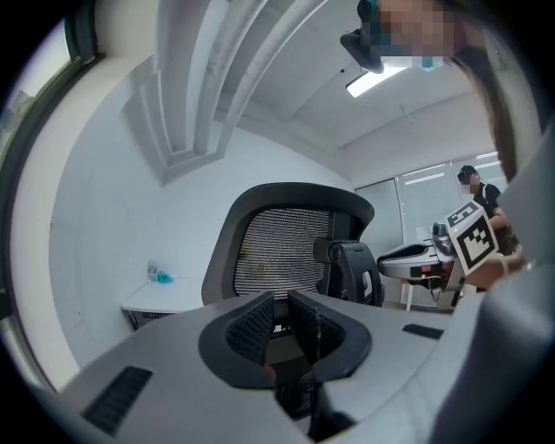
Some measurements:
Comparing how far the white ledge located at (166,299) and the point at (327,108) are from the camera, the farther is the point at (327,108).
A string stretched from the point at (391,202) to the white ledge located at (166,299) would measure 3.32 m.
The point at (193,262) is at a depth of 1.02 m.
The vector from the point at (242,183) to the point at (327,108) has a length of 1.91 m.
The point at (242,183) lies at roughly 1.35 m from the camera.
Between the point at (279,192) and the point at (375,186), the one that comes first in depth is the point at (279,192).
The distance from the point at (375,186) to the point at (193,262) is 3.08 m.
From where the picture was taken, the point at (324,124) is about 1.99 m away.
